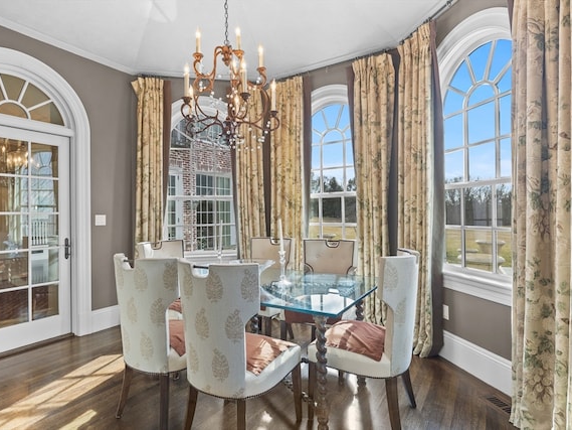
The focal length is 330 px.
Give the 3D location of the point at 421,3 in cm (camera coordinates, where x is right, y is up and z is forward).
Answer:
(119, 186, 295)

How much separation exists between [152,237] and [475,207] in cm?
345

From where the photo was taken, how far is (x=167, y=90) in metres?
4.13

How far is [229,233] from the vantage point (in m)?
4.72

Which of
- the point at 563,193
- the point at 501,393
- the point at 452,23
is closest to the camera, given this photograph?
the point at 563,193

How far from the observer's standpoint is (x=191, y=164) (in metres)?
4.55

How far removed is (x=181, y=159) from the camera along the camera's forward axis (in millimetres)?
4502

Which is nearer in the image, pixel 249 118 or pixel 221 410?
pixel 221 410

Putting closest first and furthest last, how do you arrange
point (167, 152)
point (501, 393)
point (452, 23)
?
point (501, 393) < point (452, 23) < point (167, 152)

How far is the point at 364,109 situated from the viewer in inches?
141

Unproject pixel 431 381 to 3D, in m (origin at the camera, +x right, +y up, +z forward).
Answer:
(1.12, -1.28, 2.59)

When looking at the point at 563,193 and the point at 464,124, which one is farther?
the point at 464,124

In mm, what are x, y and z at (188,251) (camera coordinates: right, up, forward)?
(-1350, -500, 4536)

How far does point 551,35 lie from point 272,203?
3035mm

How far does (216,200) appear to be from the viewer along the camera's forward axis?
4664 millimetres

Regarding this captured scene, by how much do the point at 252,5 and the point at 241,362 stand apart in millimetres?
3456

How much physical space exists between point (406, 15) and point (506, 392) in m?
3.21

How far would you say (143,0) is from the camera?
3.31 m

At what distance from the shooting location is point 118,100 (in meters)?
3.94

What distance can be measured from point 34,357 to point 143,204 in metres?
1.84

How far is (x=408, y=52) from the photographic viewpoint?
10.4ft

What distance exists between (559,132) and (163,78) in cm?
408

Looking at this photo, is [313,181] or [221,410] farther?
[313,181]
